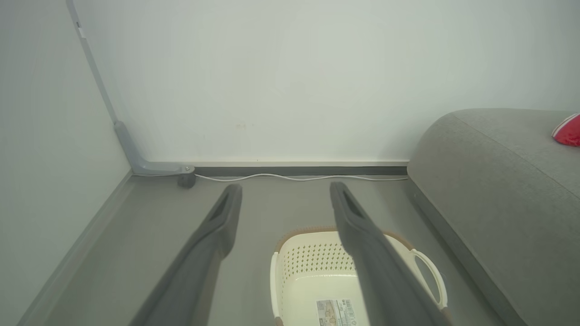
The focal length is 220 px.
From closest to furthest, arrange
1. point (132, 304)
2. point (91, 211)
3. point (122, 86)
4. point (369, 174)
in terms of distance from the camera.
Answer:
1. point (132, 304)
2. point (91, 211)
3. point (122, 86)
4. point (369, 174)

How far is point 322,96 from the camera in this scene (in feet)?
2.37

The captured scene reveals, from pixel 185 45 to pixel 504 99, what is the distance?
42.62 inches

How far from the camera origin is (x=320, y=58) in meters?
0.65

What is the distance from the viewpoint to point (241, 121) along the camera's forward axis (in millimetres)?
757

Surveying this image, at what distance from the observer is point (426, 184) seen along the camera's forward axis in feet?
2.18

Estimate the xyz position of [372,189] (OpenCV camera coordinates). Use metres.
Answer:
(0.316, 0.069, 0.870)

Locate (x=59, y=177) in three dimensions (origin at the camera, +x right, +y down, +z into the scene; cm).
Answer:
(-54.9, 1.4, 49.1)

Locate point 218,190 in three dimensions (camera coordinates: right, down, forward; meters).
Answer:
(-0.271, 0.070, 0.815)

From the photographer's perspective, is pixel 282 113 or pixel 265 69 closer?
pixel 265 69

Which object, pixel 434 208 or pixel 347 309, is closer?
pixel 347 309

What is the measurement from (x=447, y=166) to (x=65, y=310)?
39.78 inches

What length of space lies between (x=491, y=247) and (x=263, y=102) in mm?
702

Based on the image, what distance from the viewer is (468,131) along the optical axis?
548 millimetres

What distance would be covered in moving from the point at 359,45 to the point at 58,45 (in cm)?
75.9

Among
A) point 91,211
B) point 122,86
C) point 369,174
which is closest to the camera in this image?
point 91,211

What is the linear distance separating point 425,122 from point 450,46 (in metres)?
0.25

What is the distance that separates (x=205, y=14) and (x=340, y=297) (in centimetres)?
78.7

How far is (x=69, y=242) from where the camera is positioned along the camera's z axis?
0.51m

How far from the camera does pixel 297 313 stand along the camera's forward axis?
0.49 metres

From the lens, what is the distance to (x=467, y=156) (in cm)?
52.7

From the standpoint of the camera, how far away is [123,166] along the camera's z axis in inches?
28.70

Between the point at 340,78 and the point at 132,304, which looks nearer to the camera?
the point at 132,304
